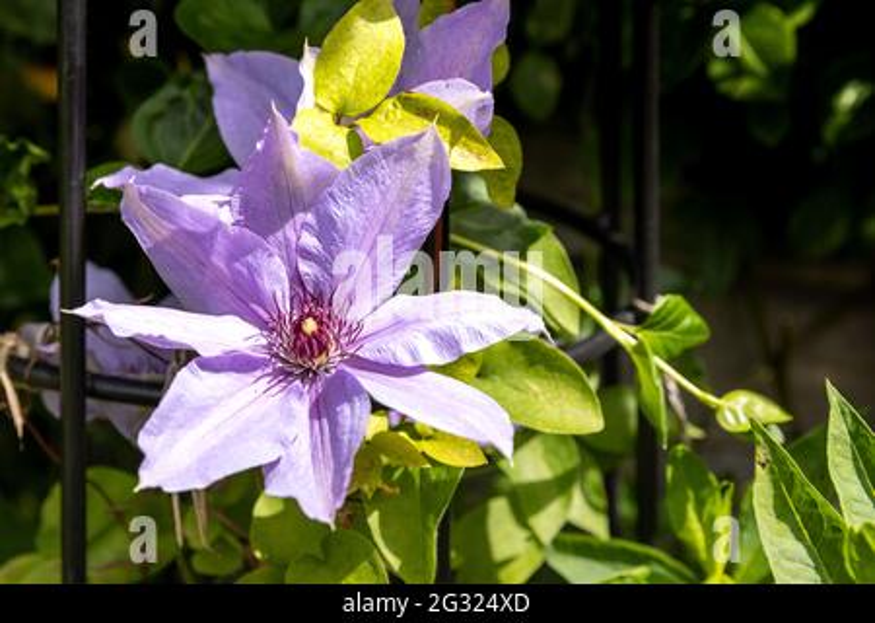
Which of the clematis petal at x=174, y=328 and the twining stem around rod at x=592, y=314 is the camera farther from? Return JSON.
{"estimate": "twining stem around rod"}
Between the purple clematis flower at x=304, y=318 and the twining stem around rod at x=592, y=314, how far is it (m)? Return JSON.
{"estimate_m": 0.137}
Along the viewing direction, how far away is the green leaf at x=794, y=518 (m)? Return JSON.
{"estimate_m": 0.830}
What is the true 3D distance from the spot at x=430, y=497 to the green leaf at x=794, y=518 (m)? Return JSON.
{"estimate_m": 0.134}
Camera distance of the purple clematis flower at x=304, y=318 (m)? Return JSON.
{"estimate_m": 0.812}
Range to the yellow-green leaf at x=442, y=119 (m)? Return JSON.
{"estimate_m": 0.820}
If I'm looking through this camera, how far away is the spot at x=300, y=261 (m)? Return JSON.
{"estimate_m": 0.811}
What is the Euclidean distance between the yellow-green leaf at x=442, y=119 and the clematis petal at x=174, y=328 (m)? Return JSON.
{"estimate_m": 0.122}
